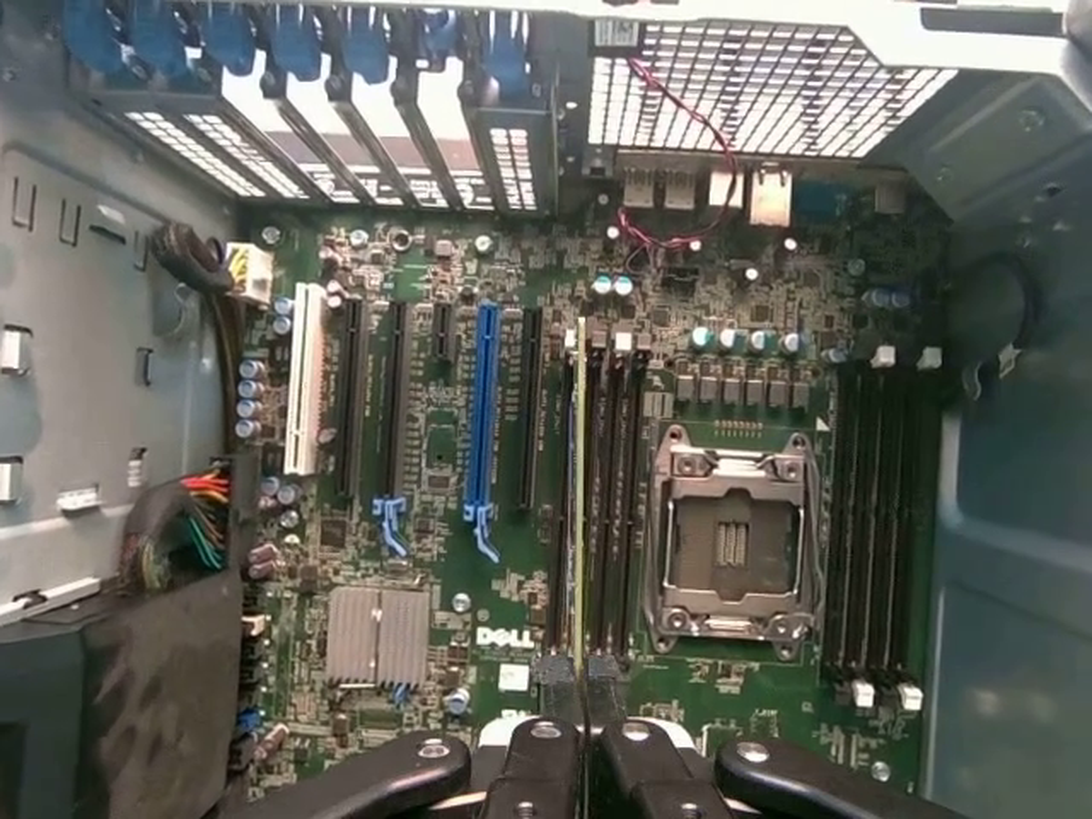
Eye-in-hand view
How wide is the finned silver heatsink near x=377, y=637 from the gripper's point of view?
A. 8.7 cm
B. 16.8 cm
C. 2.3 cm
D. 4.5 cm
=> D
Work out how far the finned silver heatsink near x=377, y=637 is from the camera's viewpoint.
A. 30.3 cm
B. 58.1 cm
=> A
